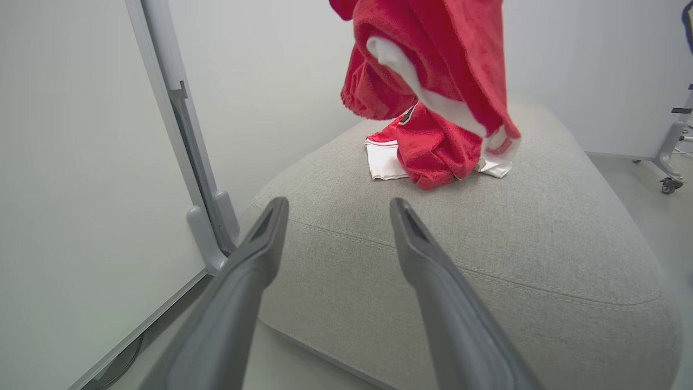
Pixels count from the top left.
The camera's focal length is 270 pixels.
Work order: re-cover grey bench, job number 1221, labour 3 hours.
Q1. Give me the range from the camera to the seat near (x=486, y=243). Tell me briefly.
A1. About 0.284 meters.

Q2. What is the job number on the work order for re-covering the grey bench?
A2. The job number is 1221.

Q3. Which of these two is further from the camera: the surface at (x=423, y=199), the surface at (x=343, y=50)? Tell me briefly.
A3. The surface at (x=343, y=50) is deeper.

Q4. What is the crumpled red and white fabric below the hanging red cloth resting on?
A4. It is resting on the grey upholstered surface.

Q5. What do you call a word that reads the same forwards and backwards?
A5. A palindrome

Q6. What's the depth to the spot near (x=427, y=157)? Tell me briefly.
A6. Approximately 0.347 meters.

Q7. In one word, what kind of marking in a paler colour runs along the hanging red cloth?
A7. Stripe

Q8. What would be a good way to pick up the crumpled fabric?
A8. Pinch a raised fold and lift gently.

